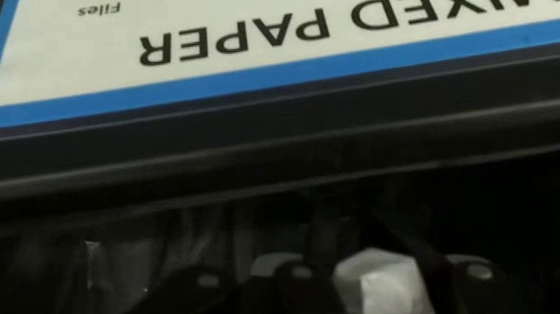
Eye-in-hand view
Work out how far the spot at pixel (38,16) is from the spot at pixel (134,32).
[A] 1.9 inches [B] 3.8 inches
[A] 1.9 inches
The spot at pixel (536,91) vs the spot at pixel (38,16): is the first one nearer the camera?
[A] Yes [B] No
[A] Yes
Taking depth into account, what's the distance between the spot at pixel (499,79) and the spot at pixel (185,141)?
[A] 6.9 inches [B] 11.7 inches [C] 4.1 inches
[C] 4.1 inches
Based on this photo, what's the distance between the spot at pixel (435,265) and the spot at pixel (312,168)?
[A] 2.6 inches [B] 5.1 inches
[A] 2.6 inches
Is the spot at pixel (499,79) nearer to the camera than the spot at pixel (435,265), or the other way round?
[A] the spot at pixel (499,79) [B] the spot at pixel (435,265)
[B] the spot at pixel (435,265)
